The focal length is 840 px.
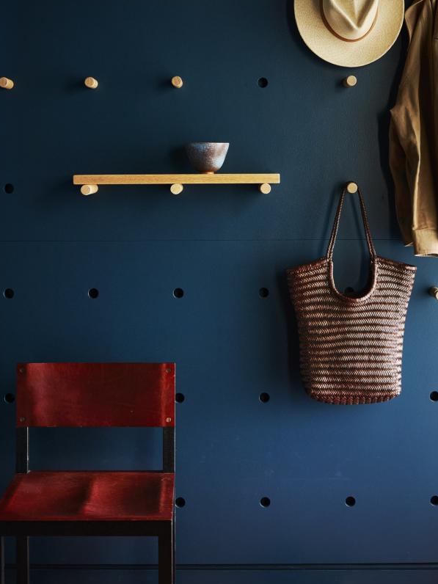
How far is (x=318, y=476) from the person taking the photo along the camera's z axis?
8.53 feet

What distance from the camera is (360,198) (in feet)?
8.39

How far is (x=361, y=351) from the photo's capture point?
8.02 feet

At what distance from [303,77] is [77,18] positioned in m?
0.71

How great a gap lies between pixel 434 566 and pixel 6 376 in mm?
1416

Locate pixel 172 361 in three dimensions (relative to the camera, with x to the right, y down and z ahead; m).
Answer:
(-0.14, 0.21, 2.57)

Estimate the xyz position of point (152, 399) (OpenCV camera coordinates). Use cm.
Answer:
(-19, 30, 238)

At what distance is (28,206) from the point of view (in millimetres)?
2520

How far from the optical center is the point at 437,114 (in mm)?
2423

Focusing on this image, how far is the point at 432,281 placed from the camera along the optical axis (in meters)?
2.59

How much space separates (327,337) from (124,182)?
0.73 metres

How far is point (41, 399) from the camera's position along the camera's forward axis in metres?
2.37

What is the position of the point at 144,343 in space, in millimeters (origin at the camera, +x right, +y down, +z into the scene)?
(-225, 156, 2558)

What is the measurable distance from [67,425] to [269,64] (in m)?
1.22

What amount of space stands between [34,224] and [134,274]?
0.34 meters

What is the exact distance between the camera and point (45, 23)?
2.49 metres

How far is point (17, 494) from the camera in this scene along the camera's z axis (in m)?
2.18

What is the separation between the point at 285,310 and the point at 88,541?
0.91 m
